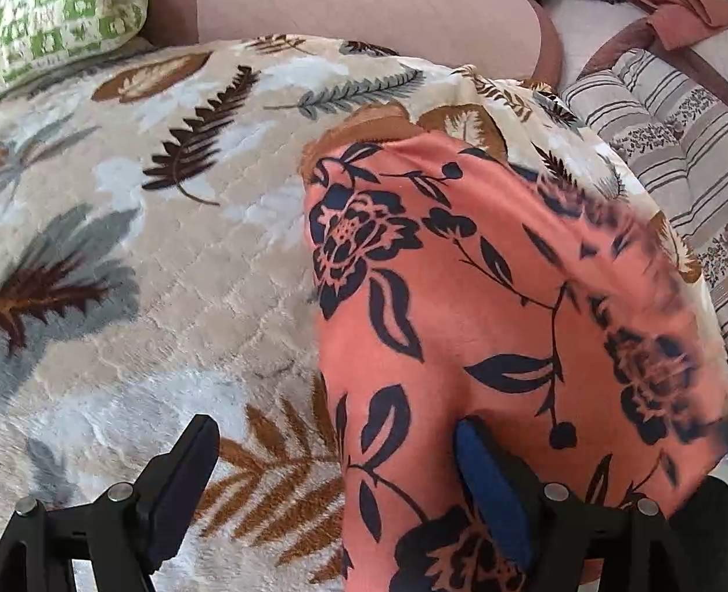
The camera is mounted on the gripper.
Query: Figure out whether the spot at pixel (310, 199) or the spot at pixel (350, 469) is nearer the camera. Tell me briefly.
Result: The spot at pixel (350, 469), I think.
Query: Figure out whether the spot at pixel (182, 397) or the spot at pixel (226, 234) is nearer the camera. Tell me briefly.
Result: The spot at pixel (182, 397), I think.
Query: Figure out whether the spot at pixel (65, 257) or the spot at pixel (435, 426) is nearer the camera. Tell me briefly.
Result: The spot at pixel (435, 426), I think.
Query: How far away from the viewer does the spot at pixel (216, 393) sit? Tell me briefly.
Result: It's about 14.8 cm away.
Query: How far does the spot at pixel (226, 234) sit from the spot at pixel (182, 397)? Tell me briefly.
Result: That's roughly 10.2 cm.
